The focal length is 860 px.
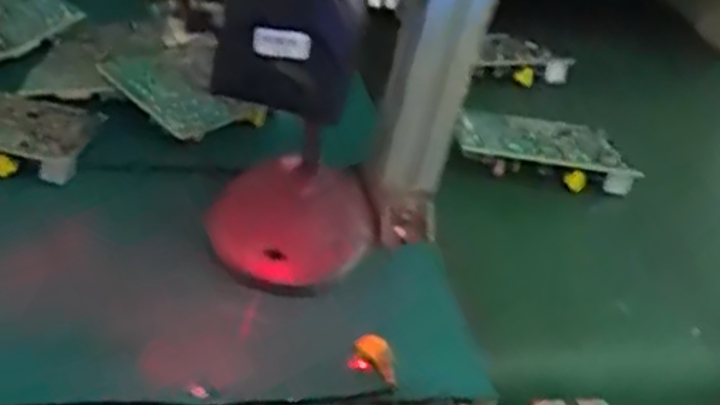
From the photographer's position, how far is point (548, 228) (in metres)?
0.68

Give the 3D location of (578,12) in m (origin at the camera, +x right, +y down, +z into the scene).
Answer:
(0.218, -0.191, 0.891)

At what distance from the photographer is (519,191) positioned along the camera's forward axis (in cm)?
69.3

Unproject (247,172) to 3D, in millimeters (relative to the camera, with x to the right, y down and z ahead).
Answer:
(-80, -21, 611)

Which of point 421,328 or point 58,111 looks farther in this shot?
point 58,111

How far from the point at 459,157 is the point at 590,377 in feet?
0.69

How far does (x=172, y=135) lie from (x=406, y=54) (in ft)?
0.60

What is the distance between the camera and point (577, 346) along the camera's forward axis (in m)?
0.56

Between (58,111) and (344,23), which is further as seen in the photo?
(58,111)

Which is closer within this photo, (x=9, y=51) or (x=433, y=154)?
(x=433, y=154)

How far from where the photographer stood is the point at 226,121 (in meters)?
0.64

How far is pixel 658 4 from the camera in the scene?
906 mm

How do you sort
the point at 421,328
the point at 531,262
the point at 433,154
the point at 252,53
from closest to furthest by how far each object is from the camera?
the point at 252,53 < the point at 421,328 < the point at 433,154 < the point at 531,262

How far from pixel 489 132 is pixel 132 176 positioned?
11.24 inches

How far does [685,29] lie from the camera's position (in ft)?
3.01

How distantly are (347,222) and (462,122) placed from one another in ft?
0.50

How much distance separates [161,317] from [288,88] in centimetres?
18.4

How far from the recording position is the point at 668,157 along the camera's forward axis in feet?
2.60

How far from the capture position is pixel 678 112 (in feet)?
2.76

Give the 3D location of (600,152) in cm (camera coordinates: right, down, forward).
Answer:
(19.1, -4.0, 71.0)

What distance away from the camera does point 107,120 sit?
63.2 cm

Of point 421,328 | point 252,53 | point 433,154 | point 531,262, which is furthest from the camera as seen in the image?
point 531,262

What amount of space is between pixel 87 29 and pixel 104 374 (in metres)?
0.33
